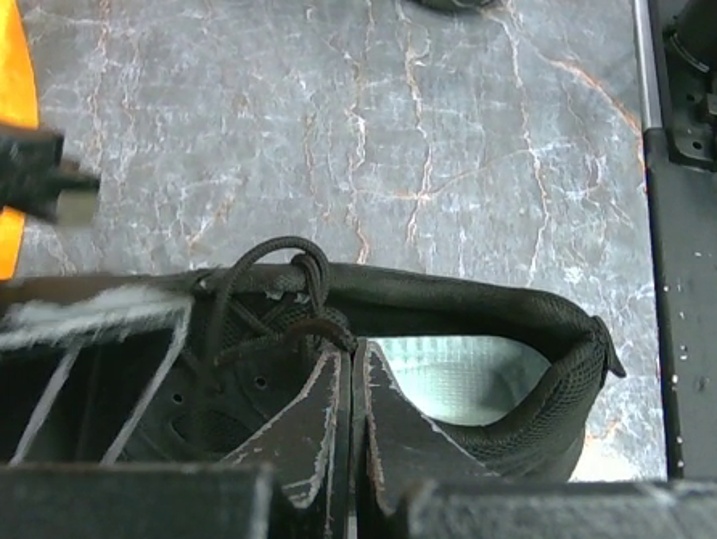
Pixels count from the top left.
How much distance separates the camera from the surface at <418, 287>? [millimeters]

233 millimeters.

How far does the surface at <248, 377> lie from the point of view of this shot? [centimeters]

20.0 centimeters.

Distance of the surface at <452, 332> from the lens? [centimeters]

26.2 centimeters.

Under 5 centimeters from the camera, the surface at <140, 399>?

No.

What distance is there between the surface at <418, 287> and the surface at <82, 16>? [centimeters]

29.5 centimeters.

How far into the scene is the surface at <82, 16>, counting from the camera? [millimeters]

388 millimeters.

